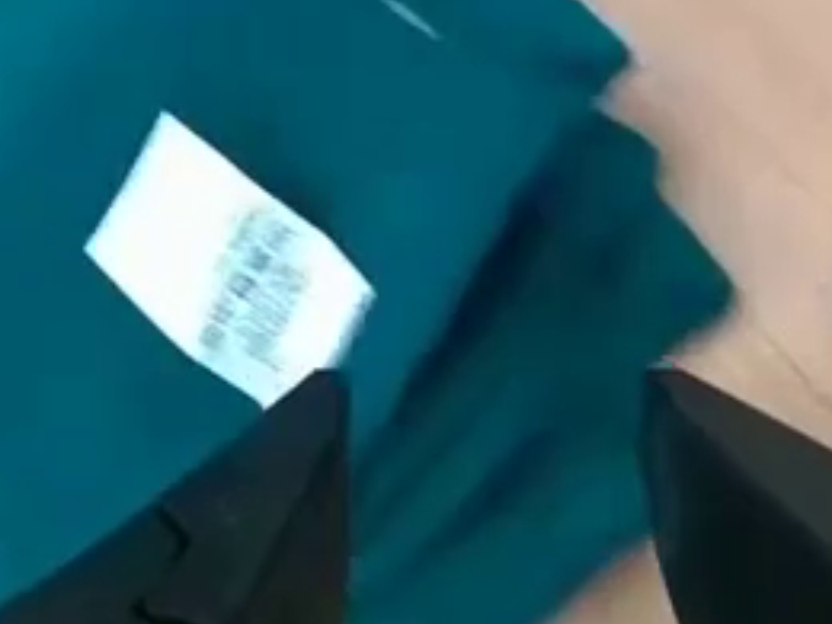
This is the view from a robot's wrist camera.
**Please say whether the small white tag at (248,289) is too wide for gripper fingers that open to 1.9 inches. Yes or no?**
no

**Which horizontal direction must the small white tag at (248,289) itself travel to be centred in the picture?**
right

